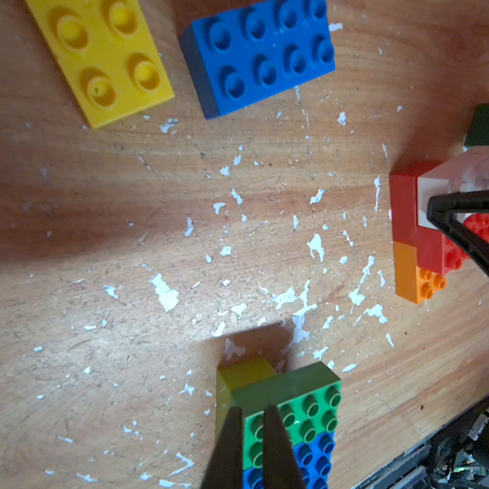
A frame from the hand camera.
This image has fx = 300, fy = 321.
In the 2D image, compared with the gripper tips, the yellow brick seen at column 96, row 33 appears higher.
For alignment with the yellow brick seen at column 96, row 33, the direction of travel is left.
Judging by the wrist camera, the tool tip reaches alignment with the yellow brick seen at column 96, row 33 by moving up.
